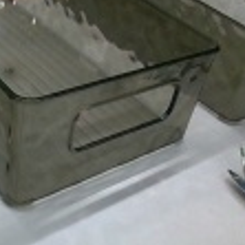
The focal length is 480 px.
nearest pick (the point at (224, 91), the point at (213, 177)):
The point at (213, 177)
the point at (67, 12) range from camera:
43 centimeters
distance the point at (159, 131) to the point at (224, 91):
8 centimeters
greater camera distance (the point at (159, 131), the point at (219, 91)):
The point at (219, 91)
